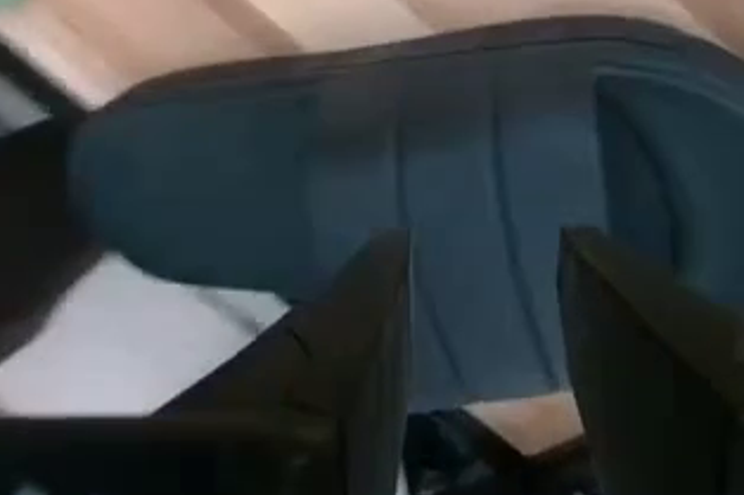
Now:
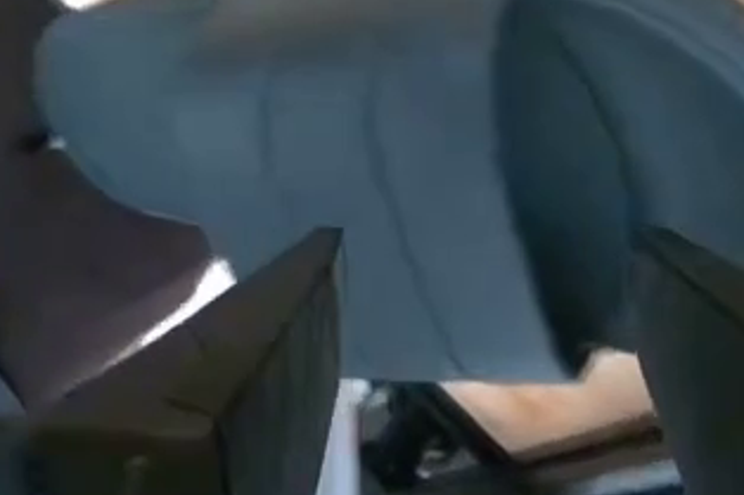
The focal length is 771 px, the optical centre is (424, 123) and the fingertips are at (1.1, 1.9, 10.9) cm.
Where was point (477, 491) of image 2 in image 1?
out of view
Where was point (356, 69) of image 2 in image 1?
[480, 151]
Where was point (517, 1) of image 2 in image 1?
[597, 83]
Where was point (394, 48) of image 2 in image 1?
[510, 129]
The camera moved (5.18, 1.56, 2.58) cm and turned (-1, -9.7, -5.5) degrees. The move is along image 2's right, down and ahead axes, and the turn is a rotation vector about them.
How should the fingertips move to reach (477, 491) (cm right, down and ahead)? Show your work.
In image 1: out of view, so can't triangulate
Estimated depth ~ 30.2 cm
Right of the camera = (x - centre x) * depth / focal length = (477 - 424) * 30.2 / 771 = 2.1 cm
Down from the camera = (y - centre y) * depth / focal length = (491 - 123) * 30.2 / 771 = 14.4 cm
Offset = (right, down, depth) - fingertips = (2.1, 14.4, 30.2) - (1.1, 1.9, 10.9) = (1.0, 12.5, 19.3) cm
If I closed now, would that point be between the fingertips? no
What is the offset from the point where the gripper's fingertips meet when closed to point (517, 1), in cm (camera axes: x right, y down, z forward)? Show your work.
In image 1: (597, 83)
Lens distortion: small
Corrected for the turn = (597, 83) rotated by (1, 9.7, 5.5) degrees = (745, 91)
Shift in x = 745 - 517 = 228 px
Pixels from centre = 745 - 424 = 321 px
Depth = (focal length * move right - pixels from centre * move ahead) / shift = (771 * 5.18 - 321 * 2.58) / 228 = (3993.78 - 828.18) / 228 = 3165.6 / 228 = 13.9 cm
Right of the camera = (x - centre x) * depth / focal length = (517 - 424) * 13.9 / 771 = 1.7 cm
Down from the camera = (y - centre y) * depth / focal length = (1 - 123) * 13.9 / 771 = -2.2 cm
Offset = (right, down, depth) - fingertips = (1.7, -2.2, 13.9) - (1.1, 1.9, 10.9) = (0.6, -4.1, 3.0) cm
If I closed now, would that point be between the fingertips? no
